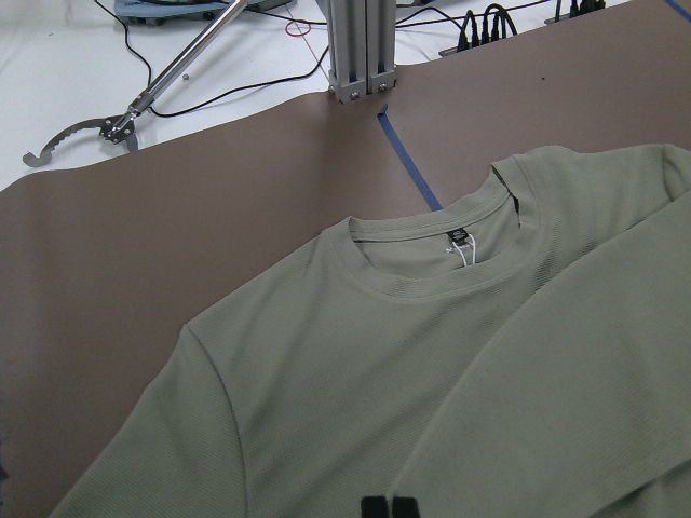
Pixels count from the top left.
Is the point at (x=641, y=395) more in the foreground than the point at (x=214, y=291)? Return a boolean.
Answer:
True
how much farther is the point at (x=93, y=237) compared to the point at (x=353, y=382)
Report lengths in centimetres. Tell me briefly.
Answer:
8.6 cm behind.
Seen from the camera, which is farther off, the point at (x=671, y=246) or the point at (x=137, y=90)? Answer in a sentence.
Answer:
The point at (x=137, y=90) sits farther back.
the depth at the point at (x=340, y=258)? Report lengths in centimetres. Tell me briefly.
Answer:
43.4 cm from the camera.
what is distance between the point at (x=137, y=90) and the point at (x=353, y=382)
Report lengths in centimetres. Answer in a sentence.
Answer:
My estimate is 58.2 cm.
